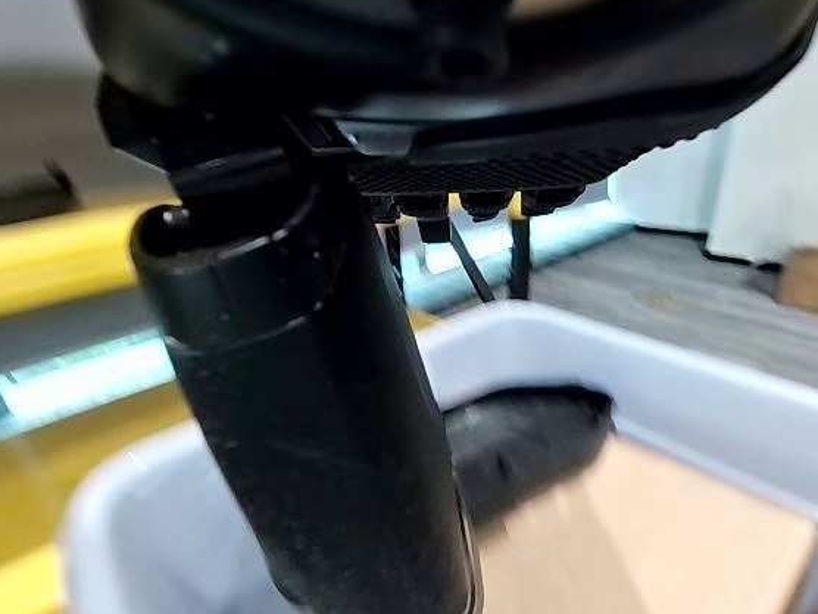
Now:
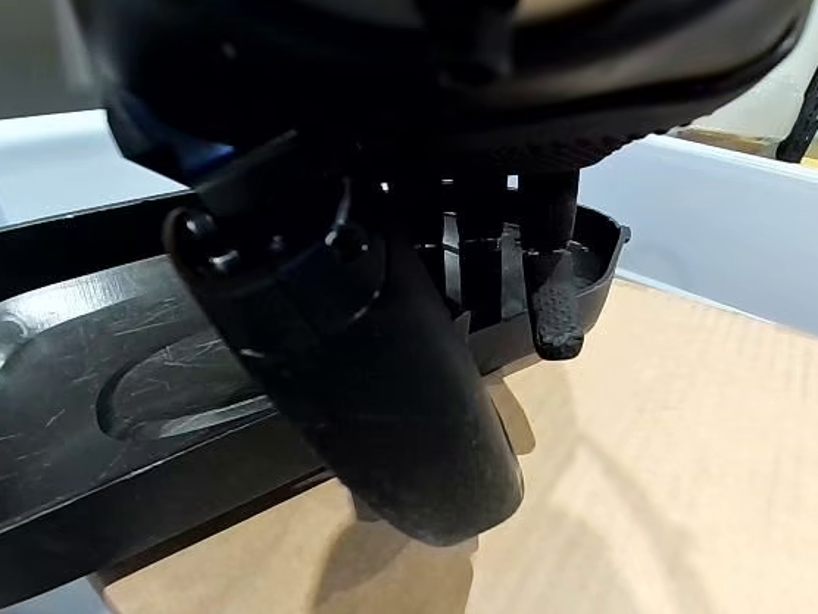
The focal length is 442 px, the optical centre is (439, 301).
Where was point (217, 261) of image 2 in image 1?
on the gripper
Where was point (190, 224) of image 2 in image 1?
on the gripper
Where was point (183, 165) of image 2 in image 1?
on the gripper
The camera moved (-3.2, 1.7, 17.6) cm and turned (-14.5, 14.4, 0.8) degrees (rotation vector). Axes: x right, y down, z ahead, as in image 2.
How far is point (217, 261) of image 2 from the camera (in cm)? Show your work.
In image 1: it moves with the camera, so can't triangulate
Depth by eye: about 5.3 cm
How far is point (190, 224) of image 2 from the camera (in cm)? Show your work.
In image 1: it moves with the camera, so can't triangulate
Depth by eye: about 5.6 cm
